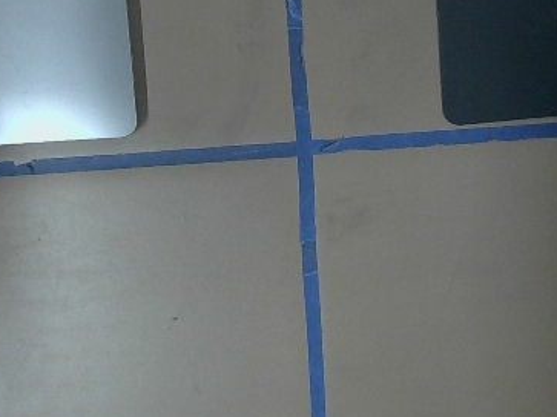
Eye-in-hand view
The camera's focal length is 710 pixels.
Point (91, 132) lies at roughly 45.2 cm from the camera.
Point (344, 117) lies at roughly 46.0 cm from the camera.
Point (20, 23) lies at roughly 43.8 cm from the camera.
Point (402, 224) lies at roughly 47.4 cm from the camera.
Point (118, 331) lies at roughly 48.2 cm from the camera.
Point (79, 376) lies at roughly 48.7 cm from the camera.
